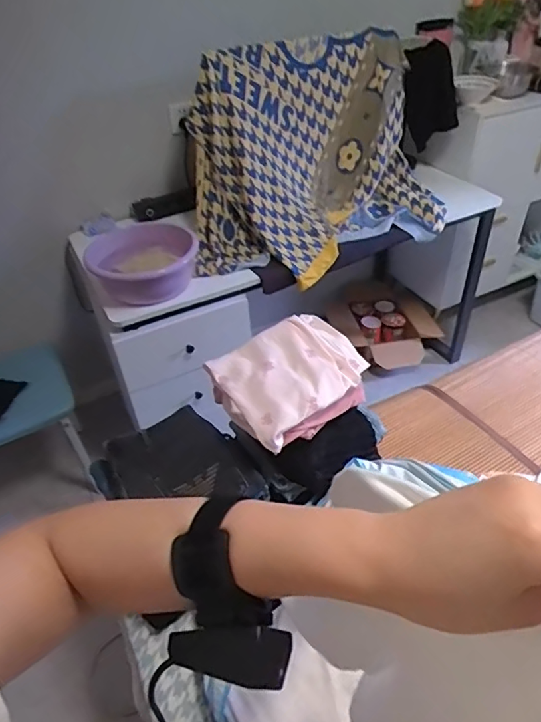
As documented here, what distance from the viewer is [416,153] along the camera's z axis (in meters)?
1.865

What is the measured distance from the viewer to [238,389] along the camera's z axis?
97.1 centimetres

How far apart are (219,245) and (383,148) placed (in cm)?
65.2

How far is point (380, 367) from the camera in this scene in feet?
7.255

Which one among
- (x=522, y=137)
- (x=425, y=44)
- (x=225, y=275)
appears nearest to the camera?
(x=225, y=275)

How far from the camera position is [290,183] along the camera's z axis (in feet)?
5.267

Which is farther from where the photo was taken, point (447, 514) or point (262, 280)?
point (262, 280)

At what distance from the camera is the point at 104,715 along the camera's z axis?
4.371ft

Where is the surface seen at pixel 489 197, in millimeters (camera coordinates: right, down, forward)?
(798, -597, 1871)

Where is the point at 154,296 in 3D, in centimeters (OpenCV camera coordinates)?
(-30.9, -17.1, 136.6)

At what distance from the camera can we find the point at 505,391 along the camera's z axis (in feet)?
4.496

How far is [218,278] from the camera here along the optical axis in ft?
4.779

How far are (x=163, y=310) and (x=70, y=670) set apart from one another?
3.234ft

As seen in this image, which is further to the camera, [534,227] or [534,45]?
[534,227]

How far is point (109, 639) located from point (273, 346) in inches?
38.74

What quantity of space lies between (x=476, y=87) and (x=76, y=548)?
80.86 inches

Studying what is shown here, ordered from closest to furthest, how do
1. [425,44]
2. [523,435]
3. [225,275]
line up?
[523,435] → [225,275] → [425,44]

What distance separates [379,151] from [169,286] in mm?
870

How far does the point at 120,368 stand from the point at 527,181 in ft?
5.653

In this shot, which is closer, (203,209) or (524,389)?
(524,389)

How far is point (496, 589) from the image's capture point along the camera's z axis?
217 millimetres

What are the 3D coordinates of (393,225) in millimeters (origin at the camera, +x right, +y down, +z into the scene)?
(396, -439, 1659)

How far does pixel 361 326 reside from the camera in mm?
2333
